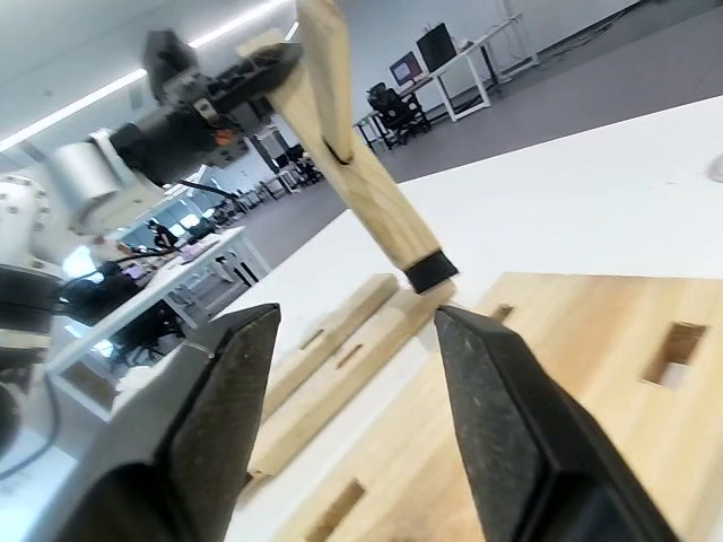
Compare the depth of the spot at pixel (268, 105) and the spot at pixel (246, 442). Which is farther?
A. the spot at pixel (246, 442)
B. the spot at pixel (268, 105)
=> B. the spot at pixel (268, 105)
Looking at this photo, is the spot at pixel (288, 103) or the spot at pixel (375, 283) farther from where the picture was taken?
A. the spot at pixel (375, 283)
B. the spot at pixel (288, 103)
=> A. the spot at pixel (375, 283)
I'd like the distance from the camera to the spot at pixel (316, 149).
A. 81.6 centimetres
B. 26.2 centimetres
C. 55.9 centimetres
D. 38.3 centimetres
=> B. 26.2 centimetres
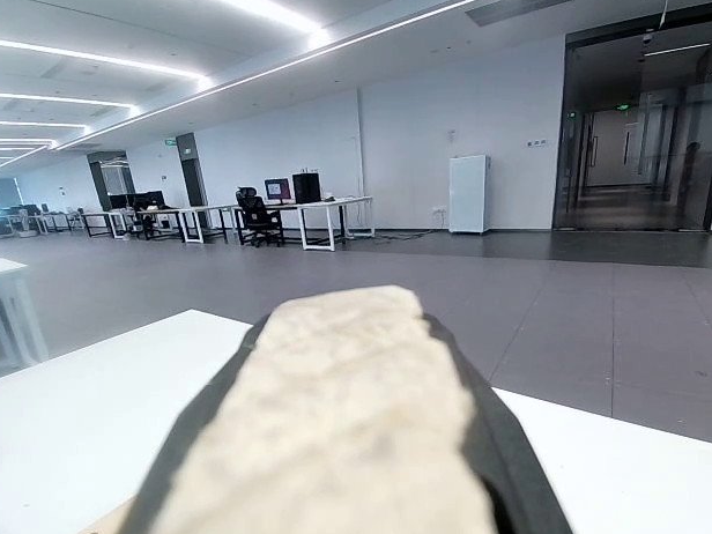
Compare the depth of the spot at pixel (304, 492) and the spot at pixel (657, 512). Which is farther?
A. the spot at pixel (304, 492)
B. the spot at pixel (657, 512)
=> B. the spot at pixel (657, 512)
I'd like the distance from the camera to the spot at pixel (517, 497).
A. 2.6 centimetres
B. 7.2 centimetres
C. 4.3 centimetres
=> B. 7.2 centimetres
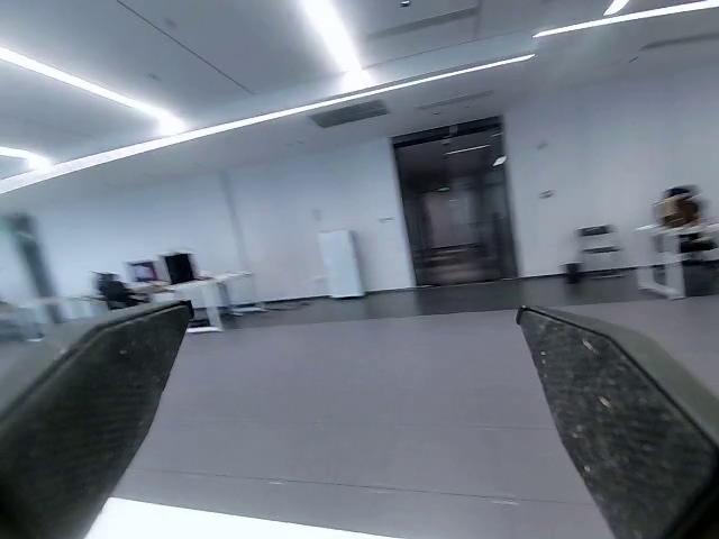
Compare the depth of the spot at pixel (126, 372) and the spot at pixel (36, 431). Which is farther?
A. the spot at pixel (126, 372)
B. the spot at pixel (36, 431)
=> A. the spot at pixel (126, 372)
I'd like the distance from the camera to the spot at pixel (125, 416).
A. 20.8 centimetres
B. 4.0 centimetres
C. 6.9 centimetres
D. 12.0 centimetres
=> C. 6.9 centimetres
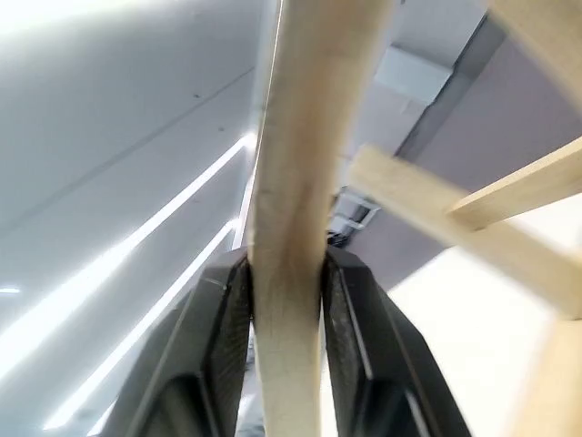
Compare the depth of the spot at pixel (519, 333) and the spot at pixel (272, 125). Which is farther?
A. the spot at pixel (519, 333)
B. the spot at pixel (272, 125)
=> A. the spot at pixel (519, 333)
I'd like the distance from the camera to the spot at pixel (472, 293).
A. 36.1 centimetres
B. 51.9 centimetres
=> A. 36.1 centimetres
